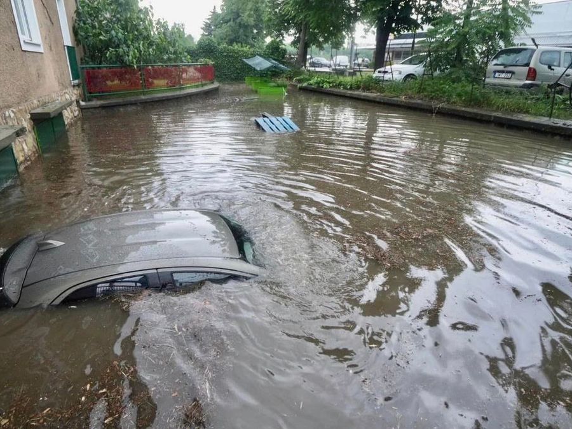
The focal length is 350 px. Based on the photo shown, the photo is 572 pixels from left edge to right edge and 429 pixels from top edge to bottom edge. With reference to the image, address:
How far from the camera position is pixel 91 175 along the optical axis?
19.1 feet

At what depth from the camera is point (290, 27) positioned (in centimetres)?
3030

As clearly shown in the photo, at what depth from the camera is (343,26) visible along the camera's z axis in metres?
23.1

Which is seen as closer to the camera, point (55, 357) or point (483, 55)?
point (55, 357)

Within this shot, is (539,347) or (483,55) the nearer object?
(539,347)

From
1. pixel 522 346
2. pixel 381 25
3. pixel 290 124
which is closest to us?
pixel 522 346

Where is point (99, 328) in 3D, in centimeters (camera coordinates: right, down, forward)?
(-137, 83, 247)

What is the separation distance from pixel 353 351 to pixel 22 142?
271 inches

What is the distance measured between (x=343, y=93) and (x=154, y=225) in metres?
16.4

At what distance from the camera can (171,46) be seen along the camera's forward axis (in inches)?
654

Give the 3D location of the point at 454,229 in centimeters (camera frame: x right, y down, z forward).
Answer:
(200, 17, 439)

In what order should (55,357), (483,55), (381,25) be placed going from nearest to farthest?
(55,357), (483,55), (381,25)

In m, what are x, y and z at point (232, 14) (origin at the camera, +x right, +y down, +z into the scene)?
(-6.53, -24.24, 42.07)

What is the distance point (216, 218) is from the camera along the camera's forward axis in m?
3.19

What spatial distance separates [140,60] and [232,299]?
47.5 feet

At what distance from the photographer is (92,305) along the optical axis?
2511mm

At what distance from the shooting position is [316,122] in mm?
11008

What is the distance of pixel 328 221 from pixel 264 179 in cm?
179

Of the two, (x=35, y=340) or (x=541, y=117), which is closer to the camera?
(x=35, y=340)

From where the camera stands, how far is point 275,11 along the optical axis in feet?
95.0

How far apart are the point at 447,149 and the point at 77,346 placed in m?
7.96

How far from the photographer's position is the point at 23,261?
7.93 ft

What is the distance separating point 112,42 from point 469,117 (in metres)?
13.0
